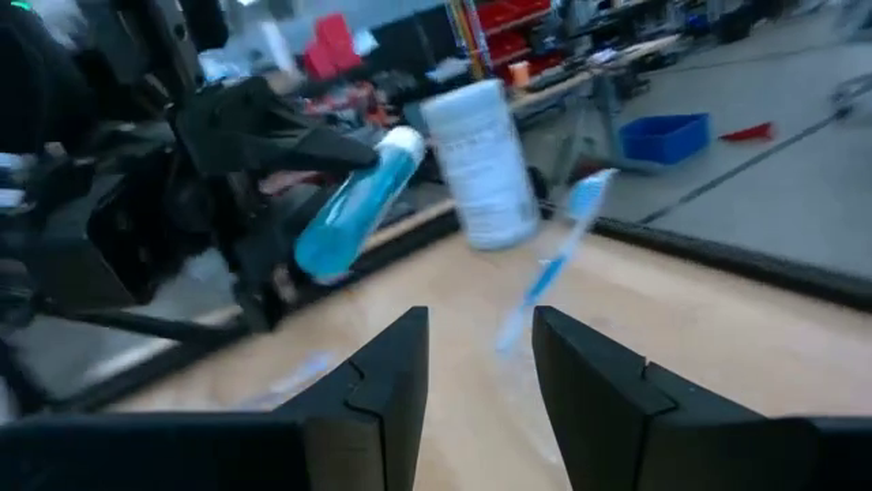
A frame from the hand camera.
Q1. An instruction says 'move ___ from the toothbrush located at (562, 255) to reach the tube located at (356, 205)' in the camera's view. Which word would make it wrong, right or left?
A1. right

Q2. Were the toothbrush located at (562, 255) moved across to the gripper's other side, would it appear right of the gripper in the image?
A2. no

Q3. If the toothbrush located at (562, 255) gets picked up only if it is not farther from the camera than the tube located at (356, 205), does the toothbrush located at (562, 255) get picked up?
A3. no

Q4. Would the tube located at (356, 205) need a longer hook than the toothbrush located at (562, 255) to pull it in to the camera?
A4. no

